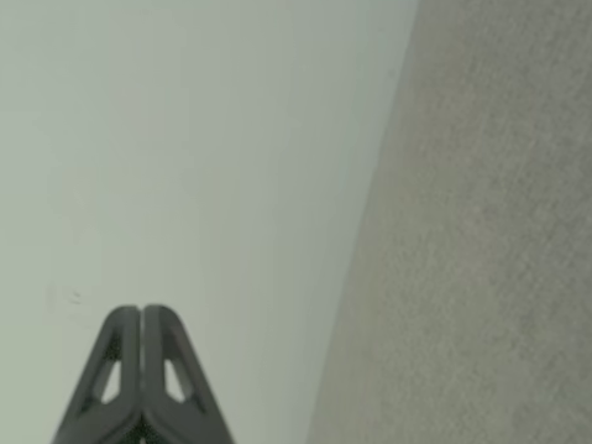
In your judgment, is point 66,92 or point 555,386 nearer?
point 555,386

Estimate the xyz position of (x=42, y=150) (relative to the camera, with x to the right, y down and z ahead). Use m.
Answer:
(-0.248, -0.075, 0.572)

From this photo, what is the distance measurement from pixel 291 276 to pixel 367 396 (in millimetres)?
331

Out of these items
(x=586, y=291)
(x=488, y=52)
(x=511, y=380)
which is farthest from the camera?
(x=488, y=52)

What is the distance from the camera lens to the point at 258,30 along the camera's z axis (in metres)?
0.565

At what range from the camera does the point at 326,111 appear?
61.6cm

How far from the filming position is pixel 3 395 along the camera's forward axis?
2.344 feet

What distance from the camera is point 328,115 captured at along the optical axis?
619mm

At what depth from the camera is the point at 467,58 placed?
287 millimetres

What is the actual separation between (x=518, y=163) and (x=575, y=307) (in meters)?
0.058

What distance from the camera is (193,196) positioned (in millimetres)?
631

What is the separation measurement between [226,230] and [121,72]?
20.1 centimetres

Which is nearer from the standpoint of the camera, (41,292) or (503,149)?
(503,149)

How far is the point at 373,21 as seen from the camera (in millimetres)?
583

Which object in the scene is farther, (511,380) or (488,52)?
(488,52)

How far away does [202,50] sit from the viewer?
1.843 ft

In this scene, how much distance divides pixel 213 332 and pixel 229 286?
0.229 feet

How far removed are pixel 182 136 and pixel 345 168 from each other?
0.168 m

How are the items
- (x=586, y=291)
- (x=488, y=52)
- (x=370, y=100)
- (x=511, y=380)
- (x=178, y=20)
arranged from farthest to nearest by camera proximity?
(x=370, y=100) > (x=178, y=20) > (x=488, y=52) > (x=511, y=380) > (x=586, y=291)

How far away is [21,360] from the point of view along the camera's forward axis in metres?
0.692

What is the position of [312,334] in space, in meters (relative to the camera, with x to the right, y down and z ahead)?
(0.019, 0.136, 0.751)

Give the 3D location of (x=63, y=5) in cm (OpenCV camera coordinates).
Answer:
(-20.0, -19.2, 51.6)
